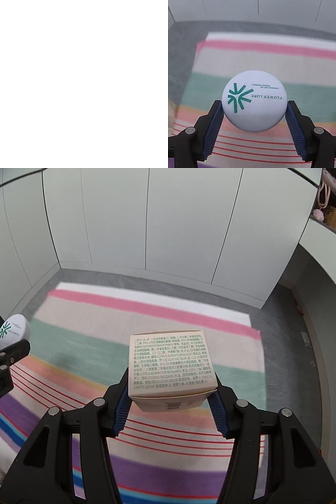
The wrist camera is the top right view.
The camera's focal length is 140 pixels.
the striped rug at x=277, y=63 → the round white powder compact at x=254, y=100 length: 22 cm
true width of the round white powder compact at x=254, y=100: 5 cm
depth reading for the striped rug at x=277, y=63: 32 cm
